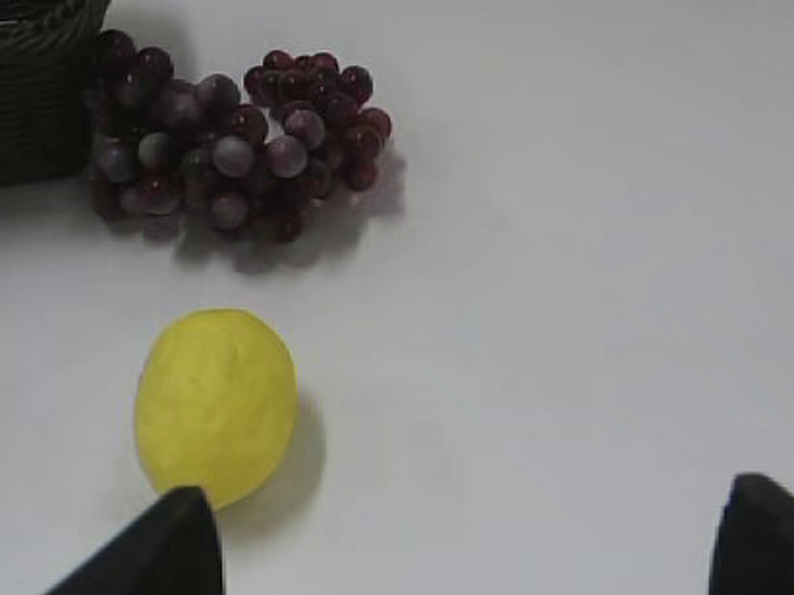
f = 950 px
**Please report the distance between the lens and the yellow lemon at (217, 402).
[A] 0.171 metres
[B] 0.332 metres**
B

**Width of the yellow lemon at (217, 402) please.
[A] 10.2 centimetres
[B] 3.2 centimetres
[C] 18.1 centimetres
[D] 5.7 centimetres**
D

